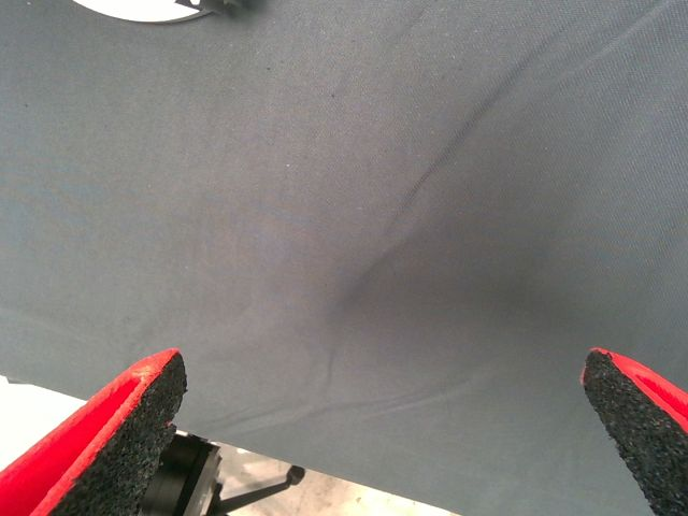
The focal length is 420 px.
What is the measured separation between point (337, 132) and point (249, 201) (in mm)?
54

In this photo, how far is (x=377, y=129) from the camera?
18.7 cm

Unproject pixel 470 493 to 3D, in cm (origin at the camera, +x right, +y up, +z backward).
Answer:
(8.4, -15.6, -28.1)

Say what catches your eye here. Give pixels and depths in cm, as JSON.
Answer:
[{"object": "mat", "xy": [344, 215], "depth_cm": 20.5}]

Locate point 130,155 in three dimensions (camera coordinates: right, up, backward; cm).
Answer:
(-10.4, 5.3, -19.8)

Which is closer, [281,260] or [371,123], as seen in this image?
[371,123]

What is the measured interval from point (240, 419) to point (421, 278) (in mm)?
150

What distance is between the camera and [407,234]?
207 millimetres

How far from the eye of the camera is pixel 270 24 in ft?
0.563

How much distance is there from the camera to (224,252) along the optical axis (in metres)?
0.217

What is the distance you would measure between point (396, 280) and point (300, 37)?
0.122m

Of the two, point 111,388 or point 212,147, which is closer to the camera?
point 111,388

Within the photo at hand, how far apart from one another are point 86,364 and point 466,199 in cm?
24.3

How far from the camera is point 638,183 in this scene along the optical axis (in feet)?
0.622

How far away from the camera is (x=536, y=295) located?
0.216m

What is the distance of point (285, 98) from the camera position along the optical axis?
0.184 meters

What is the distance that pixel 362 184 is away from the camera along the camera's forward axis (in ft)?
0.650

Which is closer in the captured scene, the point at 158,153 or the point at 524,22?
the point at 524,22
